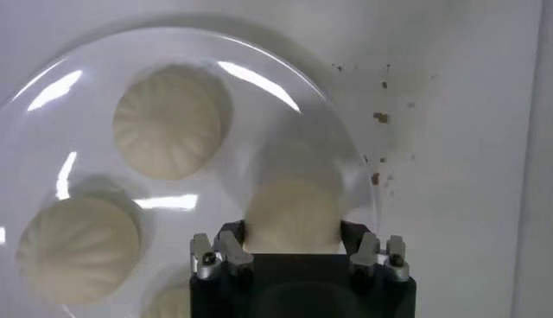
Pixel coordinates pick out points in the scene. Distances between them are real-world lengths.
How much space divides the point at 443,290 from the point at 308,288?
9.19 inches

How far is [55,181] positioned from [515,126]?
17.32 inches

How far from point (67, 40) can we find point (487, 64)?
0.39 meters

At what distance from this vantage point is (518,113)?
287 millimetres

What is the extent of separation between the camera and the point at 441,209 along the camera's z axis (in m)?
0.29

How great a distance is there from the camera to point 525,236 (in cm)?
29.7

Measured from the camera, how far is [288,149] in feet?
0.84

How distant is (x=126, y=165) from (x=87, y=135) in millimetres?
40

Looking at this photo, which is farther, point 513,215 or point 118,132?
point 513,215

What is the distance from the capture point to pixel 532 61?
11.11 inches

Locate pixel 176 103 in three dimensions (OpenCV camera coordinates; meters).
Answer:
(-0.086, -0.047, 0.235)

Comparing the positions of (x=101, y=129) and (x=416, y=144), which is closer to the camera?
(x=101, y=129)

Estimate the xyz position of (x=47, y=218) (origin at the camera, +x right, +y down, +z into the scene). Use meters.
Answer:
(-0.195, 0.049, 0.236)

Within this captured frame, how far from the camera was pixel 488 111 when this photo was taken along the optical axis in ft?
0.93

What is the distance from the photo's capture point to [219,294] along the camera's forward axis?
0.440 ft

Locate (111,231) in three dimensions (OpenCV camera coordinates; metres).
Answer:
(-0.146, 0.061, 0.243)

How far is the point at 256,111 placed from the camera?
0.813 feet

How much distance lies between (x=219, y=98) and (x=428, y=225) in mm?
240

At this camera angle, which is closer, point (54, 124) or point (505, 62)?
point (54, 124)

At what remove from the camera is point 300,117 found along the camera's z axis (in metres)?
0.25

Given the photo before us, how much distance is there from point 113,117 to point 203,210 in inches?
4.32
